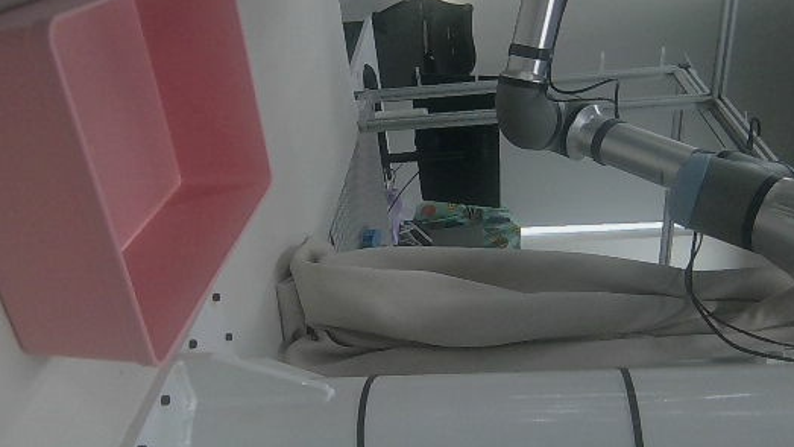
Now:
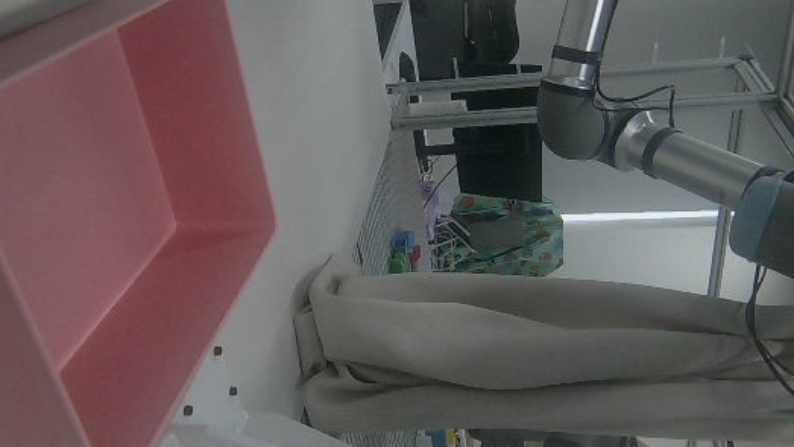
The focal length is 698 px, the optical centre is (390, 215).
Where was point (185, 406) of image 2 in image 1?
[192, 338]
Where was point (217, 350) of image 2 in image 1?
[216, 296]
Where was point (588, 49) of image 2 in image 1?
[540, 46]
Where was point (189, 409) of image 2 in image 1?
[194, 343]
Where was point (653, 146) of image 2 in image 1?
[600, 135]
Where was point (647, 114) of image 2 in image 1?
[595, 107]
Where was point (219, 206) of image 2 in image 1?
[220, 161]
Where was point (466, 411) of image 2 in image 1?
[436, 367]
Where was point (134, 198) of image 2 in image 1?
[148, 149]
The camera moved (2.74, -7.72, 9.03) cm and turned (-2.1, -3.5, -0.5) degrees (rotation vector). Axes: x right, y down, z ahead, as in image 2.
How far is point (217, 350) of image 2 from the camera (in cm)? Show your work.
In image 1: (216, 296)
Lens distortion: small
With the camera's turn undone = (216, 296) rotated by (2.1, 3.5, 0.5) degrees = (261, 268)
Disparity in y = 268 - 350 = -82 px
Pixels from centre = 268 - 215 = 53 px
Depth = (focal length * move down - pixels from centre * move ahead) / disparity = (698 * (-7.72) - 53 * 9.03) / (-82) = (-5388.56 - 478.59) / (-82) = -5867.15 / (-82) = 71.6 cm
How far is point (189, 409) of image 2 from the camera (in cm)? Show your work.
In image 1: (194, 343)
Lens distortion: small
With the camera's turn undone = (194, 343) rotated by (2.1, 3.5, 0.5) degrees = (239, 314)
Disparity in y = 314 - 409 = -95 px
Pixels from centre = 314 - 215 = 99 px
Depth = (focal length * move down - pixels from centre * move ahead) / disparity = (698 * (-7.72) - 99 * 9.03) / (-95) = (-5388.56 - 893.97) / (-95) = -6282.53 / (-95) = 66.1 cm
